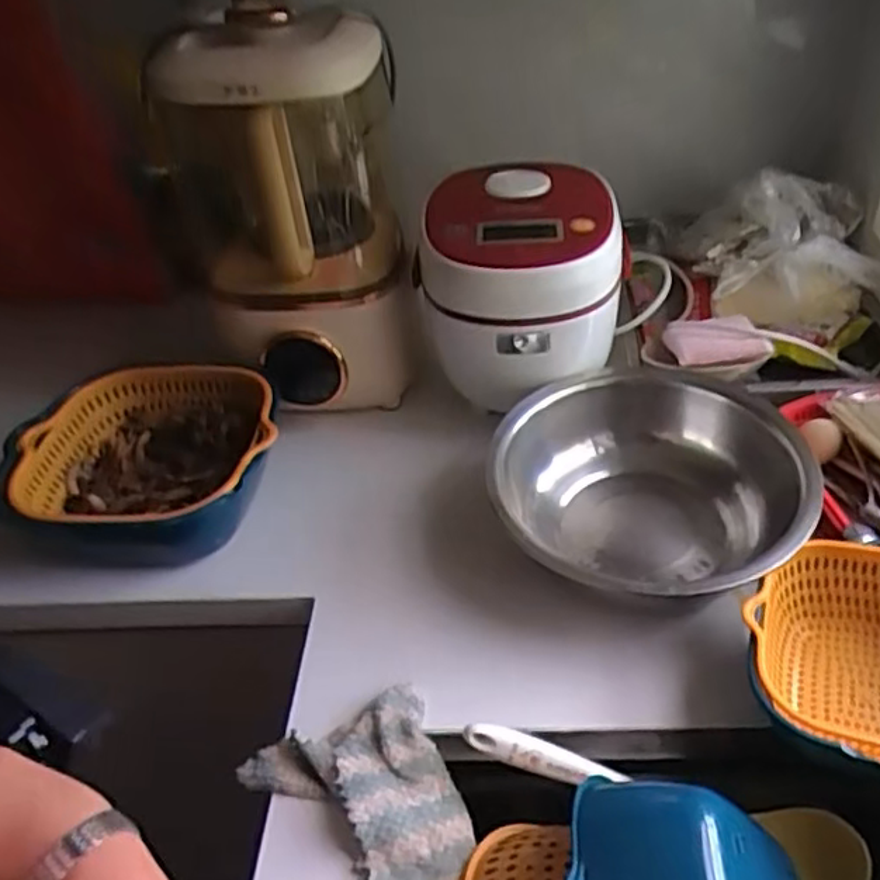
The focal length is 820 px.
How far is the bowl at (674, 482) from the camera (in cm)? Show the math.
Endpoints: (486, 482), (822, 482)
Real size ~ 31.1 cm
Apparent size = 822 - 486 = 336 px
Distance from the camera = focal length * real size / apparent size = 820 * 31.1 / 336 = 75.9 cm
